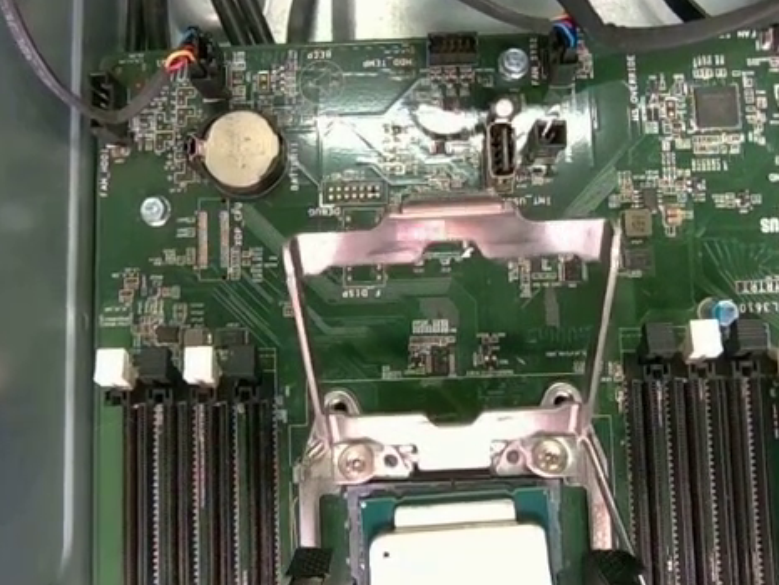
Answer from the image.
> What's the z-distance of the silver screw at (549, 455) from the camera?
15.7 centimeters
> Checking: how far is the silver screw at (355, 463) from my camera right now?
15.9 centimeters
